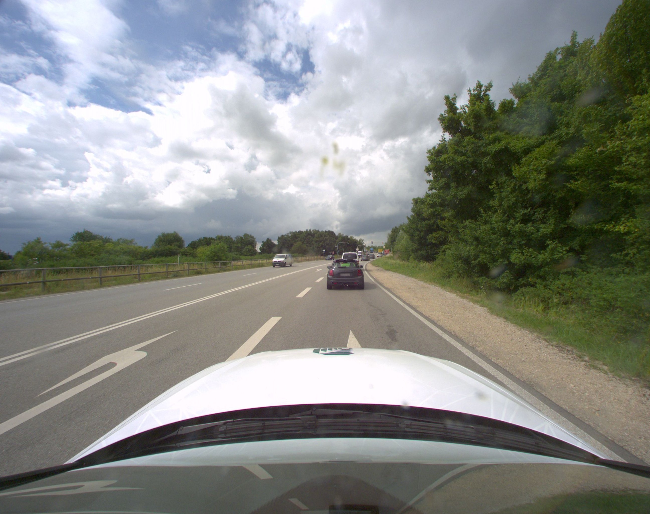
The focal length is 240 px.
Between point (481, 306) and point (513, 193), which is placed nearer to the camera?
point (481, 306)

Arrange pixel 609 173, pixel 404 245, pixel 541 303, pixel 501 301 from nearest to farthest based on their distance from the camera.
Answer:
pixel 609 173
pixel 541 303
pixel 501 301
pixel 404 245

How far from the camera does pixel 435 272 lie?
18243mm

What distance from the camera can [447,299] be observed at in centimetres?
913

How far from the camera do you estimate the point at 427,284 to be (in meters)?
14.4

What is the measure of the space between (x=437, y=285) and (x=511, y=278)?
4.46 m

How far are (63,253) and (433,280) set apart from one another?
44.5 m

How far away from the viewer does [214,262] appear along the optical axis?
34.3 meters

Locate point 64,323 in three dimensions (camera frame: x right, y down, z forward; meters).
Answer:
(-6.49, 1.64, 5.96)

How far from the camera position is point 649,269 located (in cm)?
582

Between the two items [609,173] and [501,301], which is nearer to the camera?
[609,173]

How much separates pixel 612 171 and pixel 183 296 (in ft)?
46.0

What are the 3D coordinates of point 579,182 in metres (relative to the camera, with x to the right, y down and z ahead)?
(7.00, -2.01, 6.82)

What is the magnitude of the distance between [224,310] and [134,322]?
2.04m

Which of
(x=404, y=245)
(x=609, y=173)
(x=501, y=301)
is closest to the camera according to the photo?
(x=609, y=173)

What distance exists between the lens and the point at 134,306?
25.9ft

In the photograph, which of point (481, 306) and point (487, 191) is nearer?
point (481, 306)

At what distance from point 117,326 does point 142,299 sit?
4401 mm

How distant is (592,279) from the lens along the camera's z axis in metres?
6.24

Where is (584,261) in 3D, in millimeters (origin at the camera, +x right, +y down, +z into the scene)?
(8010, 187, 7637)

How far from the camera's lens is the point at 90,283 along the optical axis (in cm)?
1489

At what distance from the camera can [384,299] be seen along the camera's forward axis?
8529mm

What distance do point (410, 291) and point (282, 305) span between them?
609 centimetres
